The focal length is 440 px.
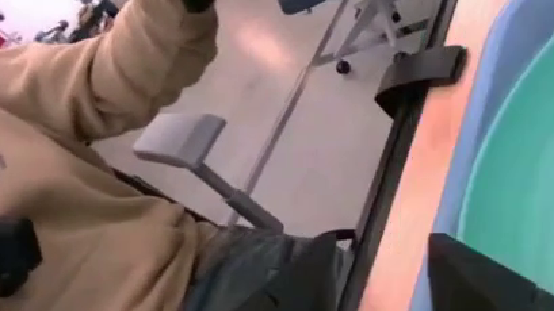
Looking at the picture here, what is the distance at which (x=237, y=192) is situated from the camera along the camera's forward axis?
0.859 m

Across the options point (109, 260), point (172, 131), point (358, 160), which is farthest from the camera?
point (358, 160)

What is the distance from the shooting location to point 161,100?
0.640 metres

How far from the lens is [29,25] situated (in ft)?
15.077

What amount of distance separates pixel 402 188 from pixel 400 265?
4.3 cm

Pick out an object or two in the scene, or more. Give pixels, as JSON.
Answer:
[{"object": "cream sweatshirt", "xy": [52, 200]}]

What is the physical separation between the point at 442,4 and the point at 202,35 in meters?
0.323

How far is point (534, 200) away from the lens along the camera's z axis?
0.512 feet

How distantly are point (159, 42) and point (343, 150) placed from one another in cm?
122.1

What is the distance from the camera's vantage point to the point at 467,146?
167 mm

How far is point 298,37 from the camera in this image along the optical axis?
2.614 metres

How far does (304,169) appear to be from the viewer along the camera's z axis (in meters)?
1.816

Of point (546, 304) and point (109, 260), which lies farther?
point (109, 260)

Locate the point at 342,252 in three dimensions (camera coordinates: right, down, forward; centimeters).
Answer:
(3.5, 5.1, 22.7)

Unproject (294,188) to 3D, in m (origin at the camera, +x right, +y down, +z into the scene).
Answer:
(0.078, 0.136, 1.786)

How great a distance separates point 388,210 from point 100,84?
1.664 feet

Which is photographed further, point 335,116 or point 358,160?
point 335,116

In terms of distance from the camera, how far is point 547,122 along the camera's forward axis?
17.0 cm
